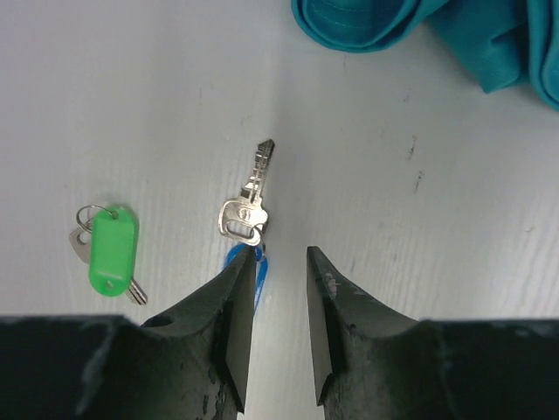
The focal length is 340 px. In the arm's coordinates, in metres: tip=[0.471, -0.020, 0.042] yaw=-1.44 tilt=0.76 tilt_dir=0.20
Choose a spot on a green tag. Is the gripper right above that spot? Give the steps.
Green tag: pixel (115, 227)
Spot straight below the gripper: (283, 242)
Offset right in the picture ≈ -0.086 m
Offset up in the picture ≈ 0.008 m
Picture right, in the arm's axes = (cos(yaw), sin(yaw)) = (cos(-1.44), sin(-1.44)) = (0.130, -0.991)
Picture up, in the arm's axes = (-sin(yaw), cos(yaw)) = (0.991, 0.130)
Move = offset right × picture right + offset up × picture up = -0.086 × (0.130, -0.991) + 0.008 × (0.991, 0.130) = (-0.003, 0.086) m
Goal = tip + move = (0.471, -0.020) + (-0.003, 0.086) = (0.468, 0.066) m
Distance to move = √((-0.003)² + 0.086²) = 0.086 m
Lined up (within 0.02 m)? 0.086 ≥ 0.02, so no
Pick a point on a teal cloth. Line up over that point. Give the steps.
Teal cloth: pixel (501, 39)
Spot straight below the gripper: (283, 242)
Offset right in the picture ≈ 0.083 m
Offset up in the picture ≈ 0.083 m
Picture right, in the arm's axes = (cos(yaw), sin(yaw)) = (cos(-1.44), sin(-1.44)) = (0.130, -0.991)
Picture up, in the arm's axes = (-sin(yaw), cos(yaw)) = (0.991, 0.130)
Move = offset right × picture right + offset up × picture up = 0.083 × (0.130, -0.991) + 0.083 × (0.991, 0.130) = (0.093, -0.071) m
Goal = tip + move = (0.471, -0.020) + (0.093, -0.071) = (0.564, -0.091) m
Distance to move = √(0.093² + (-0.071)²) = 0.117 m
Already lined up (within 0.02 m)? 0.117 ≥ 0.02, so no
